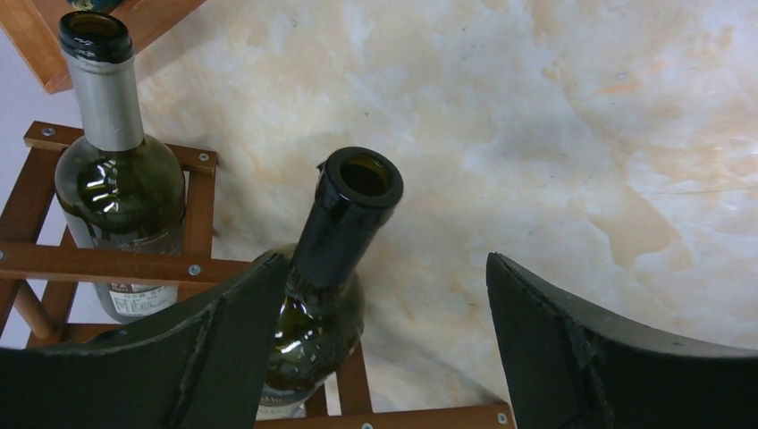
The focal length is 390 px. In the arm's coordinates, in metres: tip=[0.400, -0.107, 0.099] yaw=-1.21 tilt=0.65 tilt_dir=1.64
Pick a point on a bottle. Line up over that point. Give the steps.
Bottle: pixel (119, 174)
Spot straight below the gripper: (476, 172)
Error right in the picture ≈ -0.185 m
Error up in the picture ≈ -0.021 m
Picture right, in the arm's axes = (cos(yaw), sin(yaw)) = (cos(-1.21), sin(-1.21)) = (0.353, -0.936)
Picture up, in the arm's axes = (-sin(yaw), cos(yaw)) = (0.936, 0.353)
Move = error right × picture right + error up × picture up = -0.185 × (0.353, -0.936) + (-0.021) × (0.936, 0.353) = (-0.085, 0.166) m
New position = tip + move = (0.400, -0.107) + (-0.085, 0.166) = (0.315, 0.059) m
Length of the move = √((-0.085)² + 0.166²) = 0.186 m
Lined up to begin with (within 0.02 m)? 0.186 ≥ 0.02, so no
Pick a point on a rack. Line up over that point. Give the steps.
Rack: pixel (56, 264)
Spot straight below the gripper: (476, 172)
Error right in the picture ≈ -0.191 m
Error up in the picture ≈ -0.059 m
Picture right, in the arm's axes = (cos(yaw), sin(yaw)) = (cos(-1.21), sin(-1.21)) = (0.353, -0.936)
Picture up, in the arm's axes = (-sin(yaw), cos(yaw)) = (0.936, 0.353)
Move = error right × picture right + error up × picture up = -0.191 × (0.353, -0.936) + (-0.059) × (0.936, 0.353) = (-0.123, 0.158) m
New position = tip + move = (0.400, -0.107) + (-0.123, 0.158) = (0.277, 0.051) m
Length of the move = √((-0.123)² + 0.158²) = 0.200 m
Lined up to begin with (within 0.02 m)? 0.200 ≥ 0.02, so no
